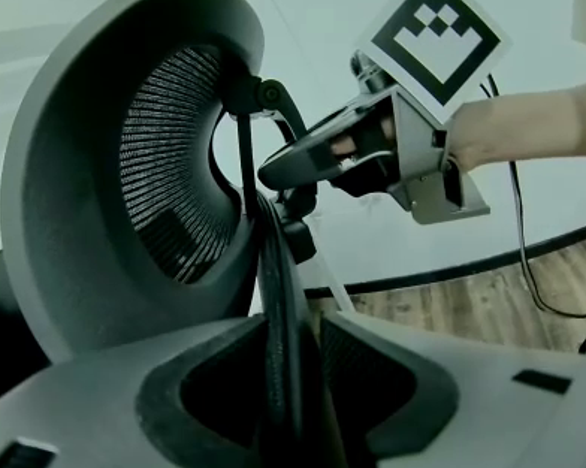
**Question:** I need to know: is the point at (x=338, y=33) over 30 cm from the camera? (yes/no)
**Answer:** yes

**Question:** I need to know: is the point at (x=480, y=250) nearer the camera than the point at (x=344, y=147) is? (yes/no)
**Answer:** no

**Question:** Could you check if the point at (x=326, y=169) is closer to the camera than 30 cm? (yes/no)
**Answer:** yes

**Question:** Could you estimate how far the point at (x=395, y=9) is from the camera? Round it.
**Answer:** 8 cm

**Question:** What is the depth value of the point at (x=368, y=130)? Round it.
**Answer:** 14 cm

**Question:** Tell me the distance from the camera to the point at (x=314, y=105). Round it.
**Answer:** 81 cm

